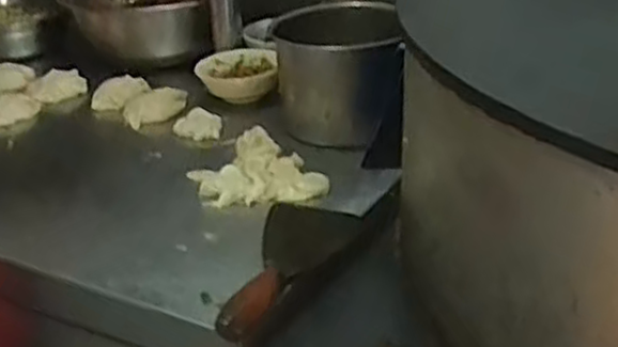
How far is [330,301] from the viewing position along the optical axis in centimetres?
60.2

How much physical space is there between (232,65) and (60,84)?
0.662 ft

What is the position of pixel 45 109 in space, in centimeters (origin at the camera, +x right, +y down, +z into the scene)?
(-29.5, -7.2, 91.5)

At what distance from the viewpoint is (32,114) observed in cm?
90.1

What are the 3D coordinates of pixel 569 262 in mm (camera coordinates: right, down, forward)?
(129, 44, 415)

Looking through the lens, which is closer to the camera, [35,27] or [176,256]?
[176,256]

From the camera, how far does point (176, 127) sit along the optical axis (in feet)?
2.774

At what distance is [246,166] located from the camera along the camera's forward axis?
742mm

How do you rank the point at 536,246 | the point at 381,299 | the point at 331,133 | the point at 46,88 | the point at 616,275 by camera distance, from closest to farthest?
the point at 616,275
the point at 536,246
the point at 381,299
the point at 331,133
the point at 46,88

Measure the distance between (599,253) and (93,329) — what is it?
2.964ft

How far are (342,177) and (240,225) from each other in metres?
0.110

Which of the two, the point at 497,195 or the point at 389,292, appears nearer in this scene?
the point at 497,195

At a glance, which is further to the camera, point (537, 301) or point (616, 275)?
point (537, 301)

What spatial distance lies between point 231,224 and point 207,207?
0.113ft

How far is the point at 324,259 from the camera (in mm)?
637

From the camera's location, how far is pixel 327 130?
811 mm

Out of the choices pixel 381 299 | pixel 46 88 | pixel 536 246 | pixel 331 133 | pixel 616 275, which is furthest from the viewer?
pixel 46 88

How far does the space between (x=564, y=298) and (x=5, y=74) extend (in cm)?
78.1

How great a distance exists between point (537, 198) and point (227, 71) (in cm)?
56.6

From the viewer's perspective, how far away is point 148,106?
88.8cm

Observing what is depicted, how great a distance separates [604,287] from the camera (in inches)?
15.71

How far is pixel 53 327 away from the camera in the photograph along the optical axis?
1126 mm

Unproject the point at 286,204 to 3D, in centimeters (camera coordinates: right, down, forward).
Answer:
(-2.0, 2.7, 71.0)
